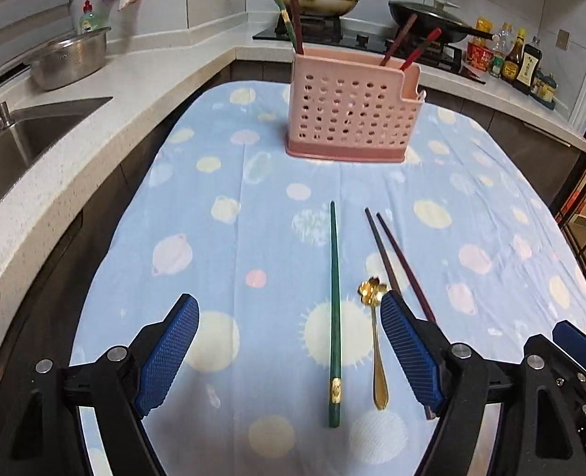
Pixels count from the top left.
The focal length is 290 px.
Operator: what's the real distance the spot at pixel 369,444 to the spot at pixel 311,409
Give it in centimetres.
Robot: Estimated: 5.4 centimetres.
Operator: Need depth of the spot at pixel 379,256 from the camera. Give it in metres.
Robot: Roughly 0.284 metres.
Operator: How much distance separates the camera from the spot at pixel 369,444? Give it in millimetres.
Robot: About 168 millimetres.
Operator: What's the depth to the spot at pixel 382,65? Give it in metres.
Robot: Close to 0.328 metres.
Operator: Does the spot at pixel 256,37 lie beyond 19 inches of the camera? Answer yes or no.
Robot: yes
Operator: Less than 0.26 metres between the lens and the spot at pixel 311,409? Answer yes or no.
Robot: yes
